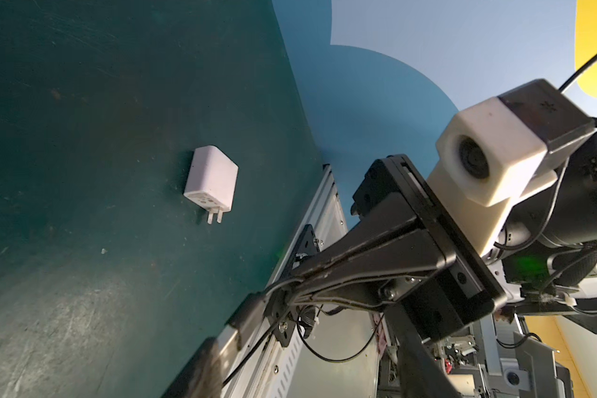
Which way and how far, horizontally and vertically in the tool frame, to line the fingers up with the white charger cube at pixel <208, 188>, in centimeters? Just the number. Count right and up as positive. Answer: [-10.0, -7.8]
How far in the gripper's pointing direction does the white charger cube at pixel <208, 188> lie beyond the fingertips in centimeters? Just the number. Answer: 20.1
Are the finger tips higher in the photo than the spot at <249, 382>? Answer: yes
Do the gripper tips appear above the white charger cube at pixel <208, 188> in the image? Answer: no
